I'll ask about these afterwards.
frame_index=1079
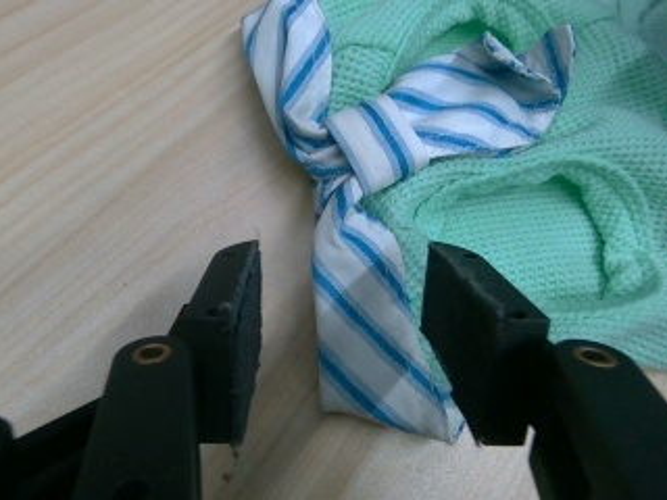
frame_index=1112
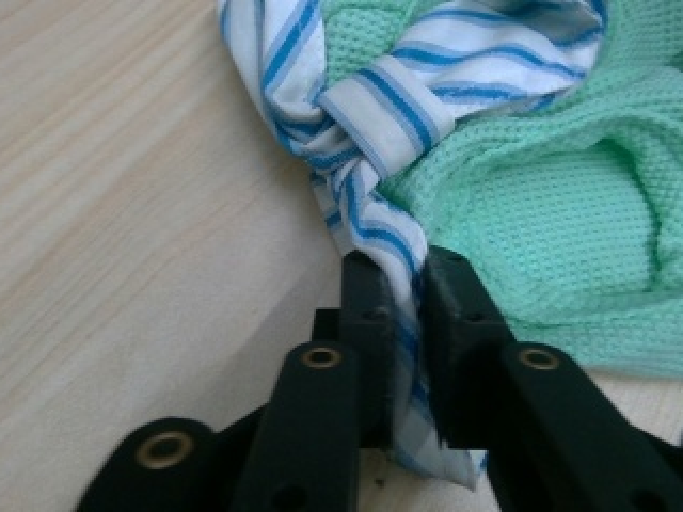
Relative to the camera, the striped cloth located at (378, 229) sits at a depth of 0.09 m.
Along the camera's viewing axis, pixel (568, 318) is 0.09 m out.
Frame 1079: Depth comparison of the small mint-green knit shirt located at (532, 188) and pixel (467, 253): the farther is the small mint-green knit shirt located at (532, 188).
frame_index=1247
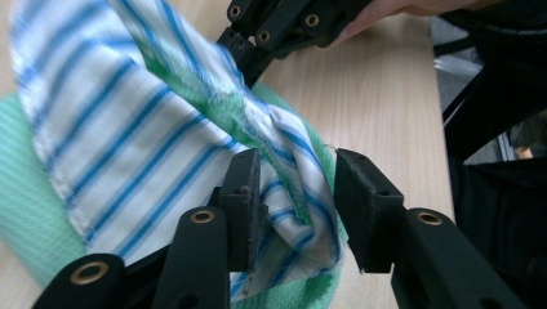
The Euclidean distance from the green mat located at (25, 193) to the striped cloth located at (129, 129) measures 0.07 m.
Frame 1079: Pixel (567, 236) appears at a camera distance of 0.15 m.
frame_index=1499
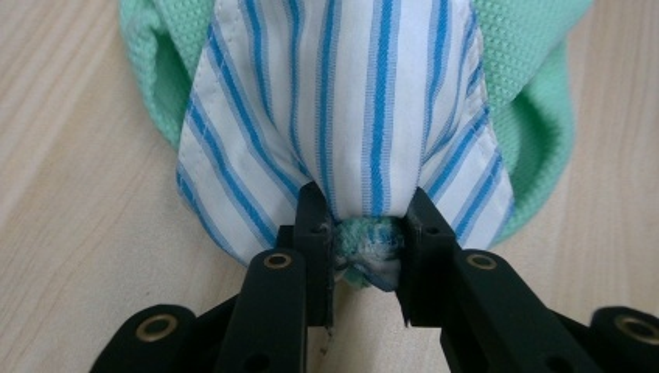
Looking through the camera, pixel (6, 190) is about 0.11 m away.
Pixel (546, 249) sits 0.13 m from the camera.
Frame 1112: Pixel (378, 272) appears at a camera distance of 0.09 m.
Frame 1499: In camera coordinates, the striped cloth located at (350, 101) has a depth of 0.08 m.
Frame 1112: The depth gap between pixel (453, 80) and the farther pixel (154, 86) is 0.04 m.
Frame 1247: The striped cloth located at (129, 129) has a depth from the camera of 0.11 m.
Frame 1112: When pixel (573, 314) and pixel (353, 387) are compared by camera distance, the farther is pixel (573, 314).
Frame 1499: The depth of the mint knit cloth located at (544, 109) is 0.13 m.
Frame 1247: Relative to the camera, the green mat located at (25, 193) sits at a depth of 0.13 m.
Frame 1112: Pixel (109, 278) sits 0.11 m from the camera.
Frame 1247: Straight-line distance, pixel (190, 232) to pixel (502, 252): 0.31 m.
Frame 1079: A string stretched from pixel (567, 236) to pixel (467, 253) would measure 0.07 m.
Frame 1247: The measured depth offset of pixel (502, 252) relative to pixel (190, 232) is 0.19 m.
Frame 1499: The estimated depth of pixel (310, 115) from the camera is 0.08 m.
